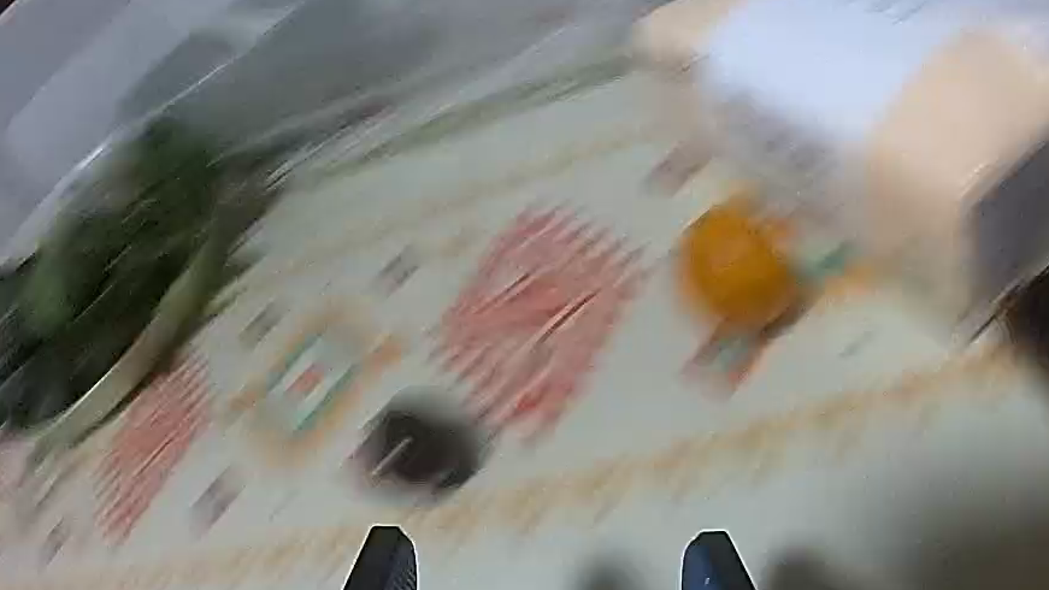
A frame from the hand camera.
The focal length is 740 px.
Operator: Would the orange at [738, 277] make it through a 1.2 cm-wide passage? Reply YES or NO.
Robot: NO
